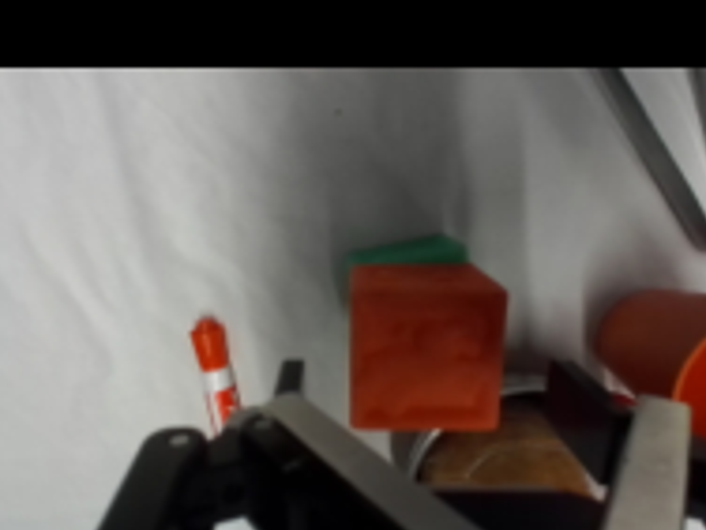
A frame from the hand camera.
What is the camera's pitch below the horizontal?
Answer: 82°.
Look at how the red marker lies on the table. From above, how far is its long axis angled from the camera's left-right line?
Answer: 82°.
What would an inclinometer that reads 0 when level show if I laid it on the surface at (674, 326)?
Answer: 82°.
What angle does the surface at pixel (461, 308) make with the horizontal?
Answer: 3°.
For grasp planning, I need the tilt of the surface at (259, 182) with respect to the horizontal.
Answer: 0°.
